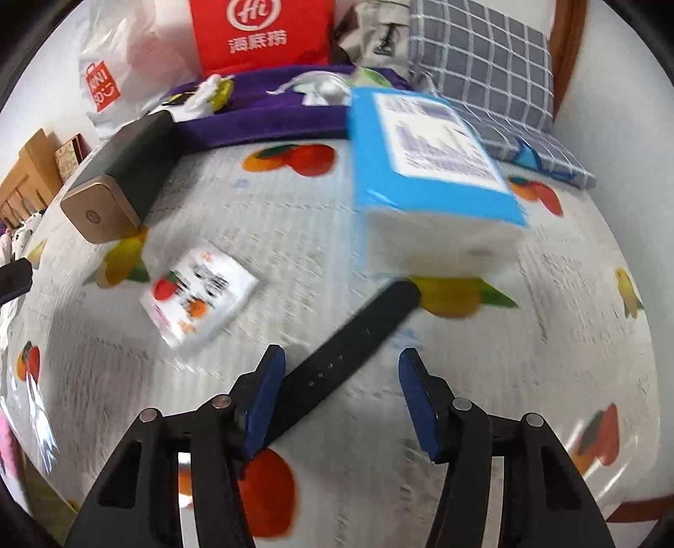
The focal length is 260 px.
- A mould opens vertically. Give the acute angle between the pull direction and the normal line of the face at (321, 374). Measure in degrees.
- about 0°
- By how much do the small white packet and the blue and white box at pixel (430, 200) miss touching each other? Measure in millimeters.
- about 58 millimetres
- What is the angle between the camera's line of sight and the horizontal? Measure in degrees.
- about 58°
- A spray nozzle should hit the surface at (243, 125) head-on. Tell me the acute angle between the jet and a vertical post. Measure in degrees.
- about 82°
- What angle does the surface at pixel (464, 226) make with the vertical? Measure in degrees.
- about 1°
